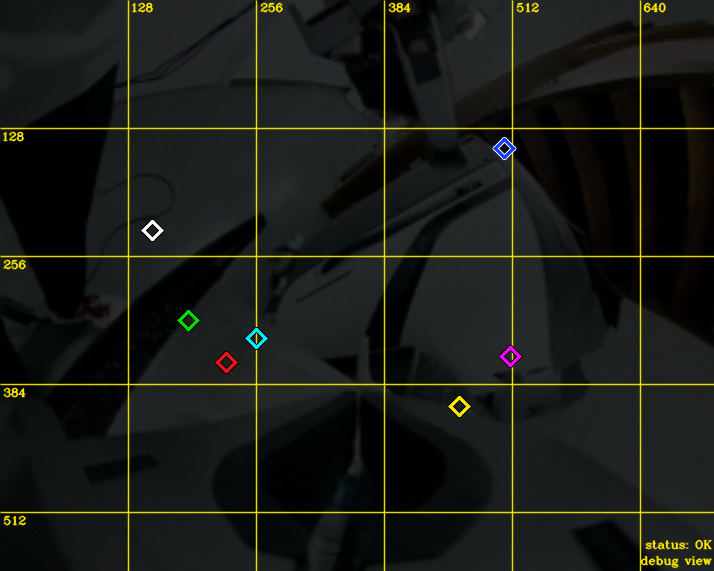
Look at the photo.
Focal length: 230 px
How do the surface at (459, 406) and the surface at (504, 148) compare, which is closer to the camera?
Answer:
I'd say the surface at (459, 406).
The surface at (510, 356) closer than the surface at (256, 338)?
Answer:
No
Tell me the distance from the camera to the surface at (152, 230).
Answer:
It's 0.693m away.
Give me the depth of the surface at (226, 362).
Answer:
About 0.125m from the camera.
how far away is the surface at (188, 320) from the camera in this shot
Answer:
Looks like 0.113m.
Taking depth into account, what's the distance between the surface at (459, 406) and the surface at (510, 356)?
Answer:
They're about 0.250m apart.
